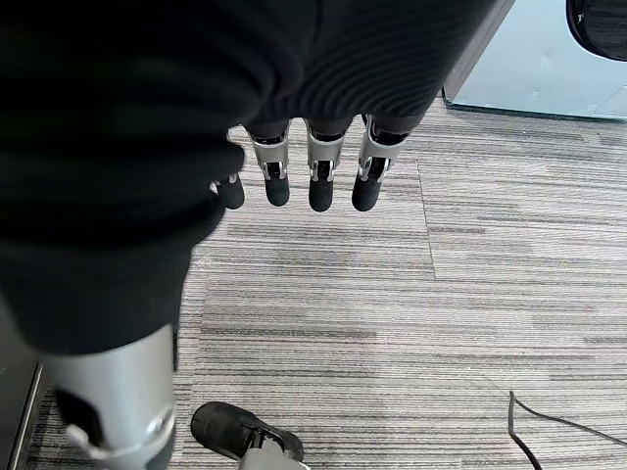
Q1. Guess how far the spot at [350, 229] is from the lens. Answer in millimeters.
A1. 653

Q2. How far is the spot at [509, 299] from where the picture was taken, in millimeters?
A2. 608

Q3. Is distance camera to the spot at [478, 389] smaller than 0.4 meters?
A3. Nope.

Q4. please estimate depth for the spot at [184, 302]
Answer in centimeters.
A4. 58.9

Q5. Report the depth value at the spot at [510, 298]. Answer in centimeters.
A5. 60.9

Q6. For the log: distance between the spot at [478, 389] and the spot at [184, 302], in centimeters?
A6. 55.7

